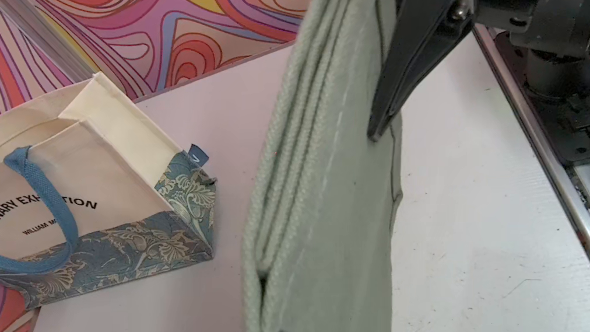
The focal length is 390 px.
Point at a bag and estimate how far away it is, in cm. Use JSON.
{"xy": [66, 202], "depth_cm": 46.3}
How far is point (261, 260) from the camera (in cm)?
10.0
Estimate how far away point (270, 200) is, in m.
0.111
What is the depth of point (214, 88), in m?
0.742
